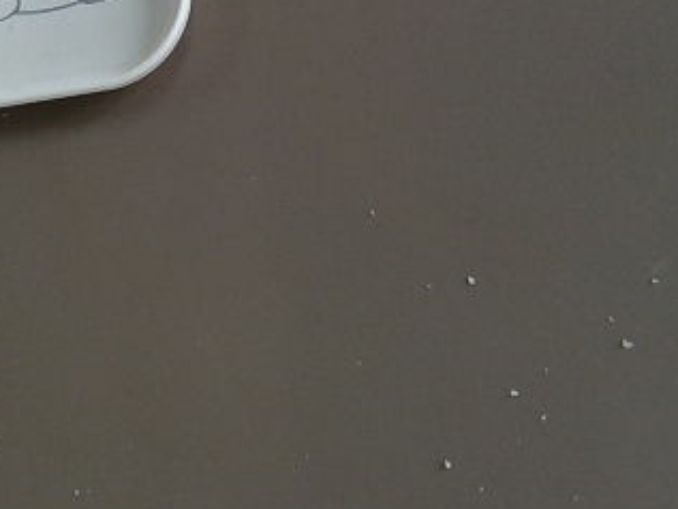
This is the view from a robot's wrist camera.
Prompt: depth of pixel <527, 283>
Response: I'd say 33 centimetres.

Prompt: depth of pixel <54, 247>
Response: I'd say 35 centimetres.

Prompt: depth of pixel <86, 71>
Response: I'd say 35 centimetres.

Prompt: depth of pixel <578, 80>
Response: I'd say 33 centimetres.

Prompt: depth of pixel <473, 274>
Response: I'd say 33 centimetres.

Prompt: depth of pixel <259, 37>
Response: I'd say 34 centimetres.

